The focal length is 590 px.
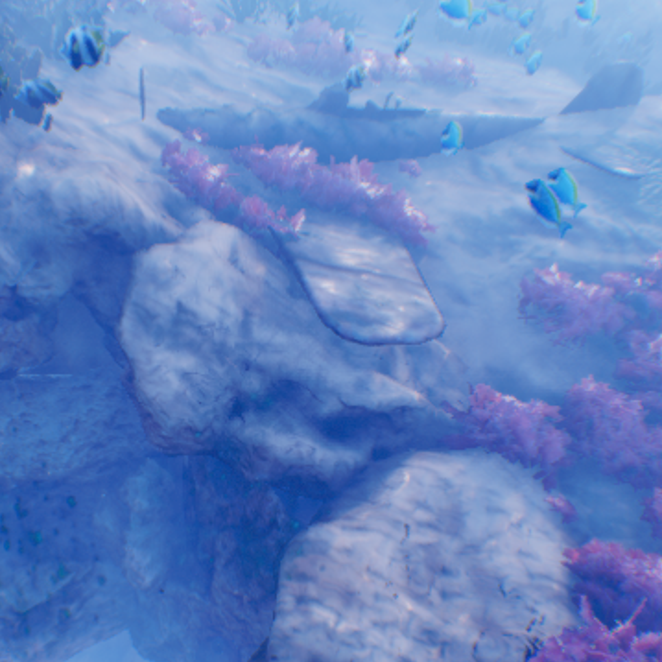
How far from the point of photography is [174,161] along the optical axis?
1016cm

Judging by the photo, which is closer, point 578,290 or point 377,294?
point 377,294

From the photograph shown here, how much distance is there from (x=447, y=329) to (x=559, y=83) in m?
11.9

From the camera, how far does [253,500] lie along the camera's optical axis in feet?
27.1

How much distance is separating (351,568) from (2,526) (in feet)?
22.9

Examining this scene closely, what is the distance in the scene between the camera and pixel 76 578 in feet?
33.1

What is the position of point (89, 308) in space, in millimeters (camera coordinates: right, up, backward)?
(-3930, 342, -9142)

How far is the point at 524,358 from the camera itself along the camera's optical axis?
1026 cm

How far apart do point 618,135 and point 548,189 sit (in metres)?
8.75

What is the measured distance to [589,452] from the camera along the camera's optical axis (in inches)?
362

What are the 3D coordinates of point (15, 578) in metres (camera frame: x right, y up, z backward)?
(-5.78, -4.53, -9.64)

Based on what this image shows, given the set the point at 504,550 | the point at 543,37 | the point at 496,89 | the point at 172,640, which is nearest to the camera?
the point at 504,550

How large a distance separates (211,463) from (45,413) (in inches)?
117

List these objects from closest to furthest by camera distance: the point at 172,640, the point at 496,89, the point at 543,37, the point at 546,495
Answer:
the point at 546,495 → the point at 172,640 → the point at 496,89 → the point at 543,37

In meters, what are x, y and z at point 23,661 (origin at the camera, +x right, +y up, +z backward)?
(-5.48, -5.88, -9.22)

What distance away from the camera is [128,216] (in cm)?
867

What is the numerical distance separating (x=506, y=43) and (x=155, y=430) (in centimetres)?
1767

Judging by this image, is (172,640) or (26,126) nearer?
(26,126)

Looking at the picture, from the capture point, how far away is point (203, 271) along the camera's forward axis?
8.66 meters

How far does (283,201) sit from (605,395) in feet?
20.4

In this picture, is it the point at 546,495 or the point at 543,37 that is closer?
the point at 546,495

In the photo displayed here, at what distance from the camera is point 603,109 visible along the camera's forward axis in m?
14.8

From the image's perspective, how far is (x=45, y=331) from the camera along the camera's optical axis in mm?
8885
